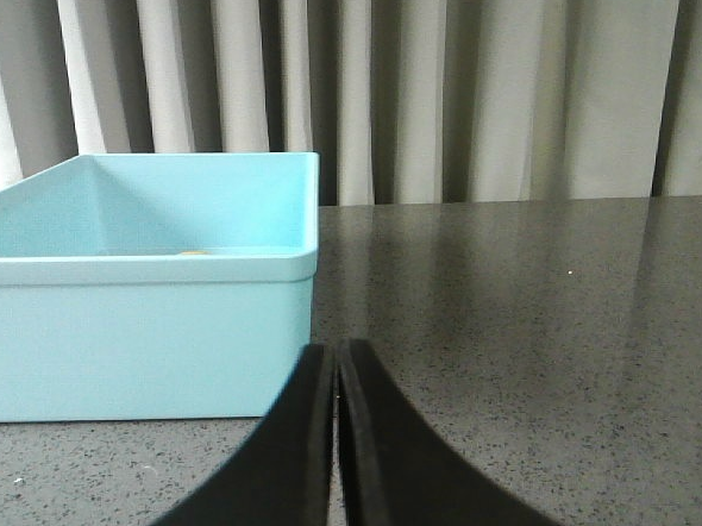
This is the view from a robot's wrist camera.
**For this photo, is pixel [120, 374] or pixel [135, 8] closer to the camera?
a: pixel [135, 8] b: pixel [120, 374]**
b

**Judging from the image, how far is pixel [655, 193] from pixel [508, 296]?
a: 44.0 centimeters b: 22.6 centimeters**
a

**How far into the scene is pixel [201, 182], counting from the camera?
a: 59.0 centimeters b: 115.0 centimeters c: 30.3 centimeters**
a

**Depth to pixel [14, 255], please.
a: 114.4 centimeters b: 70.3 centimeters c: 186.0 centimeters d: 43.2 centimeters**
d

**How much farther away does pixel [655, 193] sit than pixel [161, 345]?
a: 49.3 centimeters b: 24.5 centimeters c: 12.2 centimeters**
a

